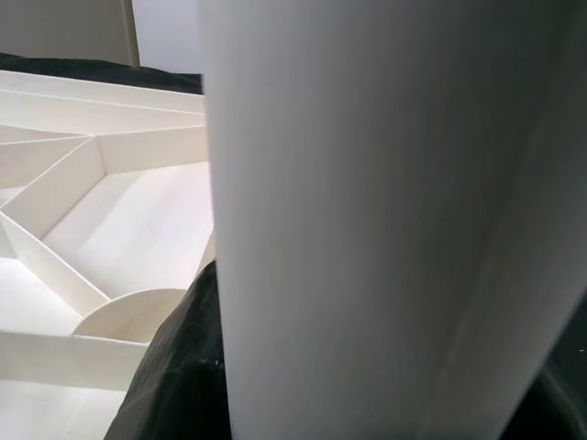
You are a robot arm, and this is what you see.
The image puts the spot at (x=486, y=116) at a depth of 0.039 m.
The spot at (x=326, y=143) lies at roughly 0.043 m from the camera.
From the lens, the spot at (x=205, y=271) is about 0.075 m away.
